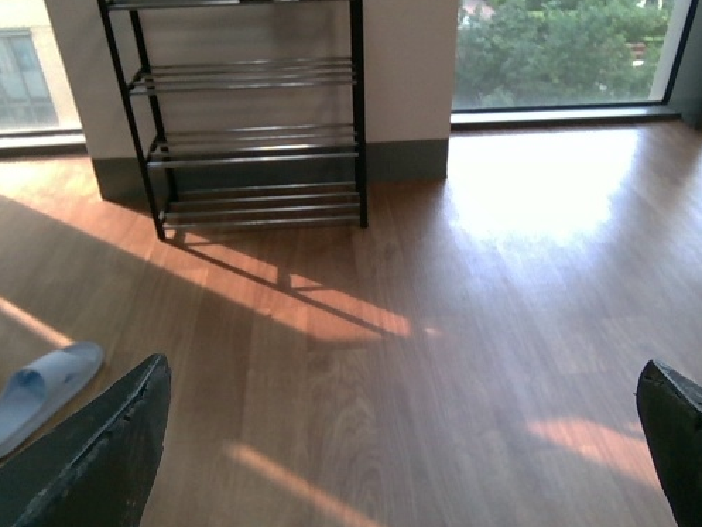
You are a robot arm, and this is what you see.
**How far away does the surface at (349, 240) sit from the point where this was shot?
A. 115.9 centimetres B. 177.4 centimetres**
A

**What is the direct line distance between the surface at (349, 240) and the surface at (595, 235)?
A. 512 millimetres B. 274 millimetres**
A

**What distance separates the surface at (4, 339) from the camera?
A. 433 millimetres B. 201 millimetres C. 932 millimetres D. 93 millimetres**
C

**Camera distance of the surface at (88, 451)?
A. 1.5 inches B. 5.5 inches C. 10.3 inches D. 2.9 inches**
D

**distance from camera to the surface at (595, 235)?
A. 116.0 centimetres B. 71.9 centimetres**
A

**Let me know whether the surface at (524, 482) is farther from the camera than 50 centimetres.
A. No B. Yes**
B

